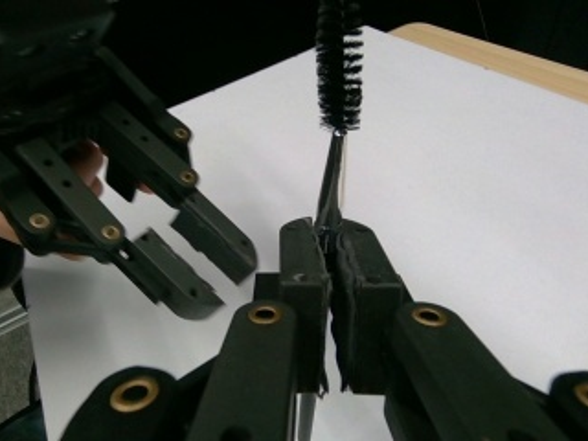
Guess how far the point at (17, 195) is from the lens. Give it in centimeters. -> 14.3
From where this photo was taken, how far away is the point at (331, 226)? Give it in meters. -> 0.098
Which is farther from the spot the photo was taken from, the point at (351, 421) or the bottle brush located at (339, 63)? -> point at (351, 421)
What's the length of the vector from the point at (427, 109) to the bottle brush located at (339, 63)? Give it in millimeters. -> 348
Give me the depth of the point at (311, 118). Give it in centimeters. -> 42.3
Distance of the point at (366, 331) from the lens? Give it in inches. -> 2.9
